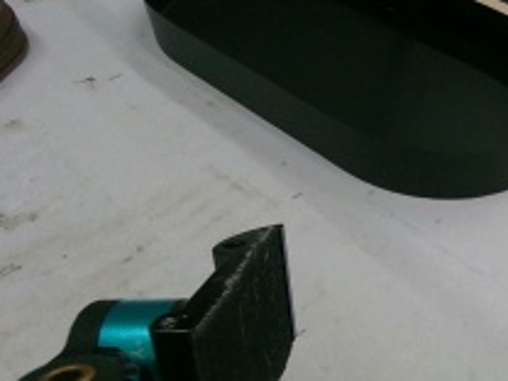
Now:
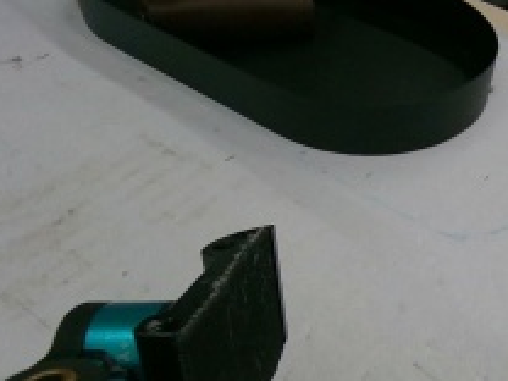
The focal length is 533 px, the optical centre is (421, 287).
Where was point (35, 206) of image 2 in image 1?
[105, 241]
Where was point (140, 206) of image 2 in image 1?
[207, 246]
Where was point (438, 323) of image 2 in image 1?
out of view
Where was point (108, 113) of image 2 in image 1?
[177, 141]
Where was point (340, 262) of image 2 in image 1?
[409, 319]
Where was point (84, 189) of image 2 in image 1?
[152, 224]
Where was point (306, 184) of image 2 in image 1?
[374, 229]
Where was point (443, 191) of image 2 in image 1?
out of view
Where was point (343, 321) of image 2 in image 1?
out of view
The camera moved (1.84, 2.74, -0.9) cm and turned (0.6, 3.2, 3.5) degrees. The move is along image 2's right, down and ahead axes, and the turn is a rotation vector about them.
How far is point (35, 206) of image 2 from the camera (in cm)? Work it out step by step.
Match in image 1: (105, 241)
Lens distortion: small
With the camera's turn undone = (105, 241) rotated by (-0.6, -3.2, -3.5) degrees = (61, 266)
Shift in y = 266 - 206 = 60 px
Pixels from centre = 266 - 287 = -21 px
Depth = (focal length × move down - pixels from centre × move ahead) / shift = (533 × 2.74 - (-21) × (-0.9)) / 60 = (1460.42 - 18.9) / 60 = 1441.52 / 60 = 24.0 cm
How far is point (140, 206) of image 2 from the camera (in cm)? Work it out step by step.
Match in image 1: (207, 246)
Lens distortion: small
With the camera's turn undone = (207, 246) rotated by (-0.6, -3.2, -3.5) degrees = (170, 265)
Shift in y = 265 - 206 = 59 px
Pixels from centre = 265 - 287 = -22 px
Depth = (focal length × move down - pixels from centre × move ahead) / shift = (533 × 2.74 - (-22) × (-0.9)) / 59 = (1460.42 - 19.8) / 59 = 1440.62 / 59 = 24.4 cm
